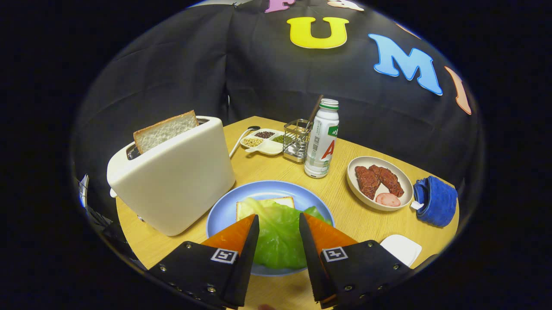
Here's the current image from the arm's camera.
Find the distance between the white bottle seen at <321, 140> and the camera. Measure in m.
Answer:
approximately 0.282 meters
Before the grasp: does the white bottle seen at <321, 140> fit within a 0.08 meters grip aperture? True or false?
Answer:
true
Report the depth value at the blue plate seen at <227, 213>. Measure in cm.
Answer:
approximately 22.9 centimeters
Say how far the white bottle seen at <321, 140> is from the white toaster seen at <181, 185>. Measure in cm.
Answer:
approximately 27.4 centimeters
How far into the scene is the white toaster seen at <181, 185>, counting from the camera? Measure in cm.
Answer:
approximately 17.1 centimeters
